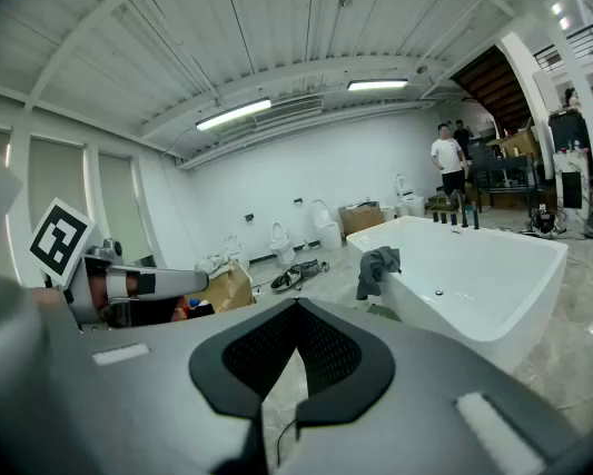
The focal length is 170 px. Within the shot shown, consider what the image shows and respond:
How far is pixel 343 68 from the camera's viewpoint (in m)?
1.57

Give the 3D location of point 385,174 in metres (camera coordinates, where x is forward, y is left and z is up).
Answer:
(3.347, -2.020, 1.400)

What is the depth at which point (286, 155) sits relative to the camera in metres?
3.27

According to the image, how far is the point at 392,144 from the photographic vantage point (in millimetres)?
3219

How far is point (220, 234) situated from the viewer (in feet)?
11.58

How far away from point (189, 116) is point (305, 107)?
6.387 feet

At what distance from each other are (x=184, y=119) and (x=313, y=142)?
2.51 m

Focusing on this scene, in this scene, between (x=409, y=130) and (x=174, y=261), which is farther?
(x=409, y=130)

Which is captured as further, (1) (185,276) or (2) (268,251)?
(2) (268,251)

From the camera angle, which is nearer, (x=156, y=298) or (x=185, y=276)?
(x=156, y=298)

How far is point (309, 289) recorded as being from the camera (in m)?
1.96

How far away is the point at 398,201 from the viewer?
337.9cm

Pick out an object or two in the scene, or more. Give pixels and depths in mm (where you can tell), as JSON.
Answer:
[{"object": "tub", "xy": [522, 287]}, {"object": "grey cloth", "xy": [377, 268], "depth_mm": 866}]

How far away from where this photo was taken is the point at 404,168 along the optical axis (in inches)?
130.55

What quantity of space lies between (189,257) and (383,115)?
5.18m

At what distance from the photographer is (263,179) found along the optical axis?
3.36 m

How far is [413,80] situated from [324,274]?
4021mm

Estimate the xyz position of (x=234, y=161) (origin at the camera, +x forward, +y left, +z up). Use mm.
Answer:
(3269, 1356, 1605)
